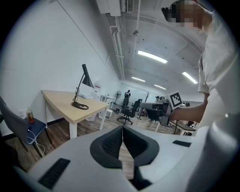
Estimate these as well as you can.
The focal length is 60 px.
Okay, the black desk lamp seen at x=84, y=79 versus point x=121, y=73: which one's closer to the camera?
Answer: The black desk lamp seen at x=84, y=79
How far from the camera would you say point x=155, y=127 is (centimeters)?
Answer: ~242.7 cm
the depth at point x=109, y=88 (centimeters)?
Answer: ~389.3 cm
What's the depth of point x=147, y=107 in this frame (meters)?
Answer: ~0.232 m
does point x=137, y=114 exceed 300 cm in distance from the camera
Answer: Yes
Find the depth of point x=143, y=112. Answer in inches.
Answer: ~161.6 in
